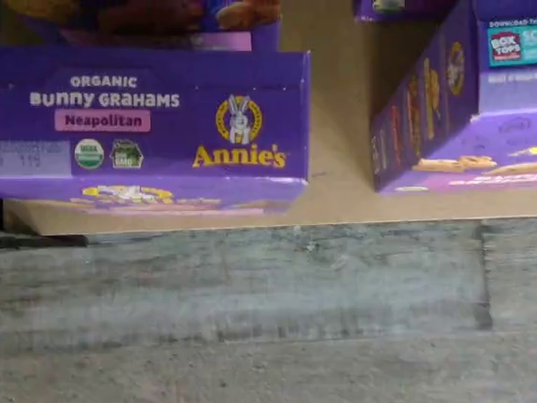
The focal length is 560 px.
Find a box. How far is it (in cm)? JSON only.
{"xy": [165, 23], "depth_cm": 29.6}
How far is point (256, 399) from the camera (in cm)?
44.9
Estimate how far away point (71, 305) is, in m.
0.460
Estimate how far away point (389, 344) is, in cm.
45.0
